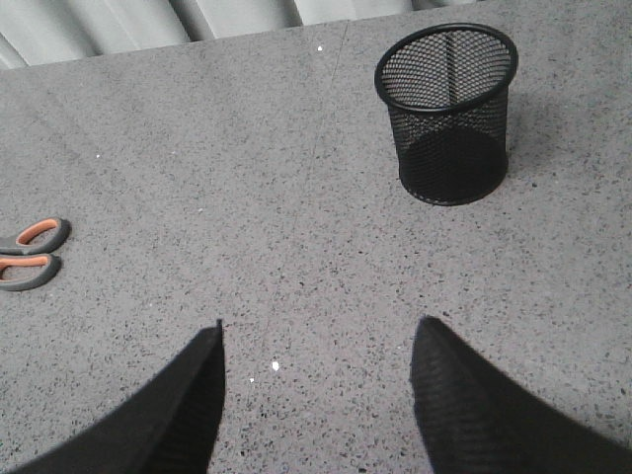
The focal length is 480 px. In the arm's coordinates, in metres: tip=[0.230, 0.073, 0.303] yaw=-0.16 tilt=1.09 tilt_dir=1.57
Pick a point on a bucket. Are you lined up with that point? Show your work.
Bucket: pixel (449, 113)
Where the gripper would land if lowered straight down: below the picture
Offset right in the picture: about 0.057 m
Offset up in the picture: about 0.182 m
Picture right, in the arm's axes = (cos(yaw), sin(yaw)) = (cos(-0.16), sin(-0.16)) = (0.987, -0.159)
Picture up, in the arm's axes = (-sin(yaw), cos(yaw)) = (0.159, 0.987)
Move = offset right * picture right + offset up * picture up = 0.057 * (0.987, -0.159) + 0.182 * (0.159, 0.987) = (0.085, 0.171) m
Target = tip + move = (0.230, 0.073) + (0.085, 0.171) = (0.315, 0.244) m
Length of the move = sqrt(0.085^2 + 0.171^2) = 0.191 m
Lined up (within 0.02 m)? 0.191 >= 0.02, so no
